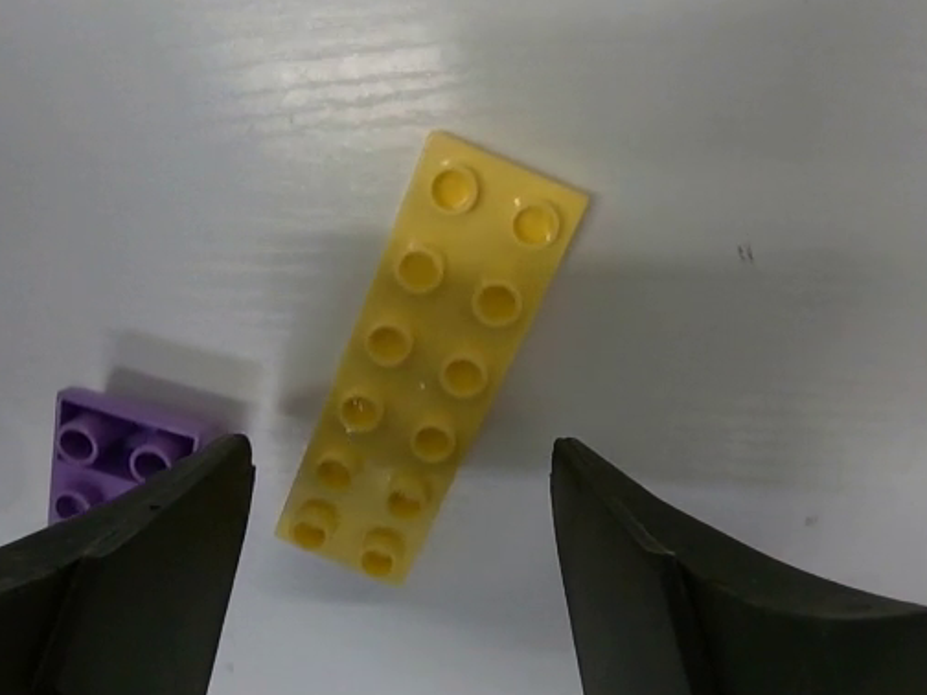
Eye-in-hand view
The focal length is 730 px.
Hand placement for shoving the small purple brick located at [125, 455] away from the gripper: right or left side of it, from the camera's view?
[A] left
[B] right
[B] right
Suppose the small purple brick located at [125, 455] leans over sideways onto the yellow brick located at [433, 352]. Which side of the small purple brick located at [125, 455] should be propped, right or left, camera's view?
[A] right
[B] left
[A] right
